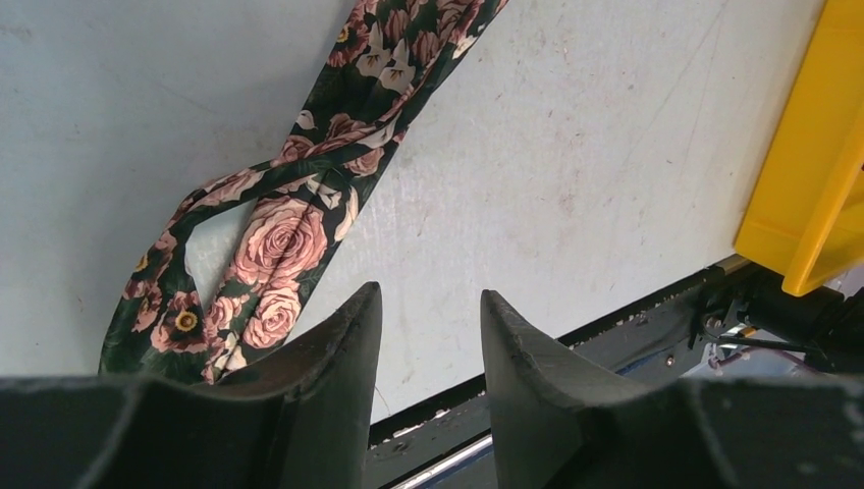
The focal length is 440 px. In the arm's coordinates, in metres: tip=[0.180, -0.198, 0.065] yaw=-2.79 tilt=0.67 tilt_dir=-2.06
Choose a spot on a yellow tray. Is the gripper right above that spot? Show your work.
Yellow tray: at (802, 226)
Spot straight below the gripper: (361, 236)
Gap right in the image ~ 0.350 m
Gap up in the image ~ -0.055 m (measured in the arm's xy plane; from this camera angle, the point appears above the landing spot)
Image right, in the arm's axes = (cos(yaw), sin(yaw)) = (cos(-2.79), sin(-2.79)) = (-0.939, -0.344)
Image up, in the arm's axes = (-sin(yaw), cos(yaw)) = (0.344, -0.939)
Move = gap right * image right + gap up * image up = 0.350 * (-0.939, -0.344) + (-0.055) * (0.344, -0.939) = (-0.348, -0.069) m
Target = tip + move = (0.180, -0.198) + (-0.348, -0.069) = (-0.168, -0.267) m
Distance to move = sqrt((-0.348)**2 + (-0.069)**2) = 0.355 m
Lined up (within 0.02 m)? 0.355 >= 0.02, so no
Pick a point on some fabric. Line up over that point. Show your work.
Fabric: at (406, 40)
Spot straight below the gripper: (361, 236)
Gap right in the image ~ 0.019 m
Gap up in the image ~ 0.079 m
Image right, in the arm's axes = (cos(yaw), sin(yaw)) = (cos(-2.79), sin(-2.79)) = (-0.939, -0.344)
Image up, in the arm's axes = (-sin(yaw), cos(yaw)) = (0.344, -0.939)
Move = gap right * image right + gap up * image up = 0.019 * (-0.939, -0.344) + 0.079 * (0.344, -0.939) = (0.009, -0.081) m
Target = tip + move = (0.180, -0.198) + (0.009, -0.081) = (0.189, -0.279) m
Distance to move = sqrt(0.009**2 + (-0.081)**2) = 0.081 m
Lined up before the move (within 0.02 m)? 0.081 >= 0.02, so no
